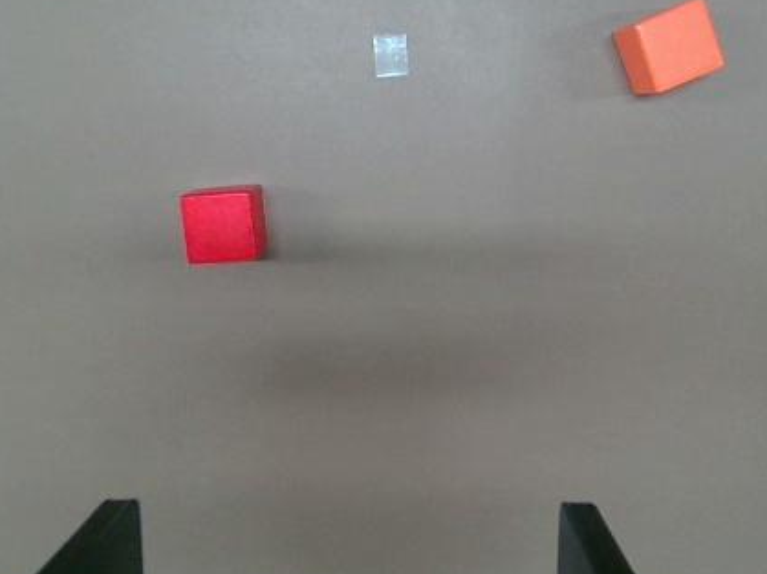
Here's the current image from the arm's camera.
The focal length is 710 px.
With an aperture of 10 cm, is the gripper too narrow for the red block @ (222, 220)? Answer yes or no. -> No
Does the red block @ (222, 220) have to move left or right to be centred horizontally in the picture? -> Right
